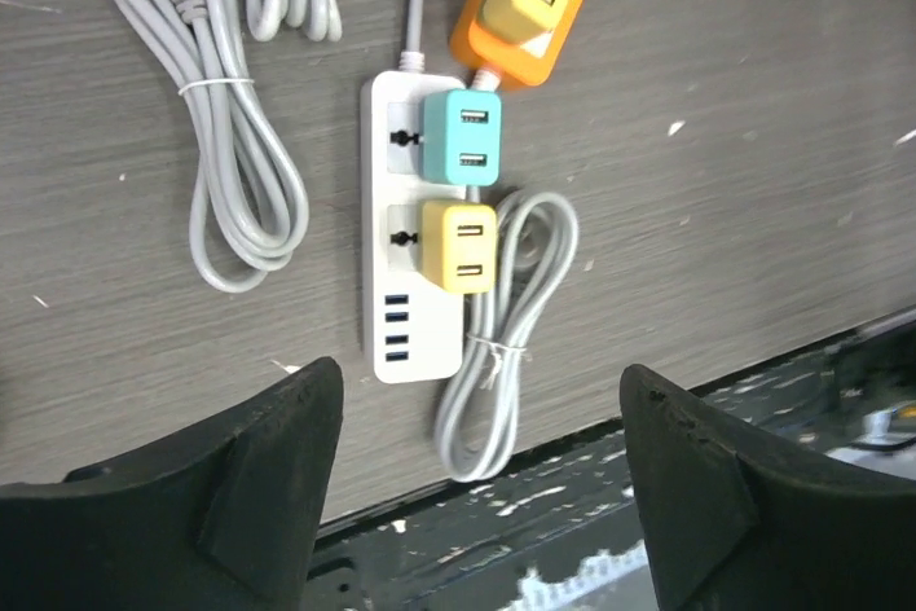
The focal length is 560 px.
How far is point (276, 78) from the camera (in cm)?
27.4
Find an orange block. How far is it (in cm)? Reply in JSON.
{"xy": [524, 61], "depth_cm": 28.5}
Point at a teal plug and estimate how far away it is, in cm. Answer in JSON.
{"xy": [459, 144], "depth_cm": 23.8}
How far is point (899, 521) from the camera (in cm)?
4.7
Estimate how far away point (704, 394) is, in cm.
43.3
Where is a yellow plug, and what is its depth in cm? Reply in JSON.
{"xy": [456, 222], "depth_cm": 24.5}
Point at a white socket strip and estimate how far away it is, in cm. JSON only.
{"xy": [410, 312], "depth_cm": 29.6}
